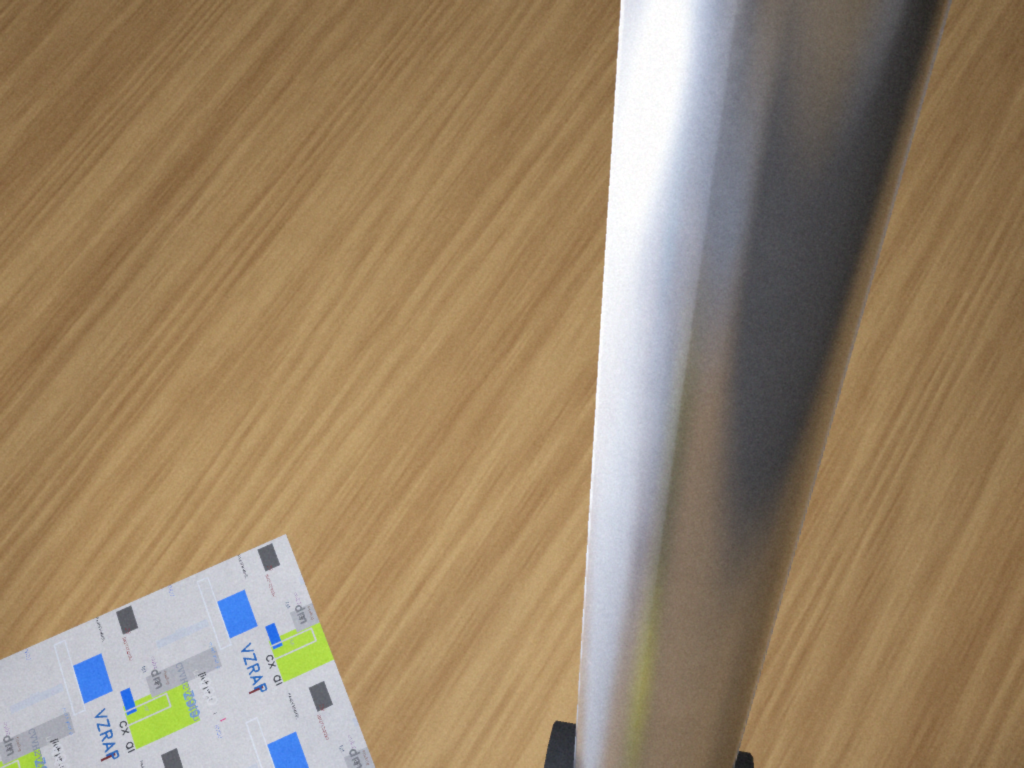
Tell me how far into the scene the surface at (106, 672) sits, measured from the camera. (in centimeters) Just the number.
61.2
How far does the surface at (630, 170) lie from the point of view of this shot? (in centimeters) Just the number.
20.5
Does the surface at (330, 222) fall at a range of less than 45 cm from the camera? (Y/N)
N
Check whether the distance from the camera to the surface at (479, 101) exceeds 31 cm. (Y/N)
Y
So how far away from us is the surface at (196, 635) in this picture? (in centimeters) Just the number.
61.6
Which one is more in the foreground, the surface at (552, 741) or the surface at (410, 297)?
surface at (552, 741)
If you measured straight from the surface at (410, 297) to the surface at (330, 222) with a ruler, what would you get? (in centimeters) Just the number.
6.8
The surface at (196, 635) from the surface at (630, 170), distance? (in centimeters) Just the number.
47.5
